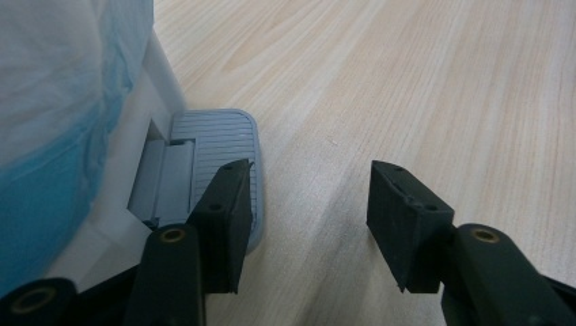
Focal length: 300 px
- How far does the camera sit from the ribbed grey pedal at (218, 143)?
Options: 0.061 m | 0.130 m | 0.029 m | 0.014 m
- 0.130 m
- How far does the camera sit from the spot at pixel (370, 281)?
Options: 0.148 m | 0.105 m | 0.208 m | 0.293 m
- 0.105 m
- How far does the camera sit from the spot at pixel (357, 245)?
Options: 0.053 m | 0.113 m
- 0.113 m
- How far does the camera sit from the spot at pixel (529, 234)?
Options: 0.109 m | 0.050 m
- 0.109 m
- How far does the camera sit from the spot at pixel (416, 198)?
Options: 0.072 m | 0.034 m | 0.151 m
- 0.072 m
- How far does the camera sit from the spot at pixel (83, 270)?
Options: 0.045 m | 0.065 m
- 0.065 m
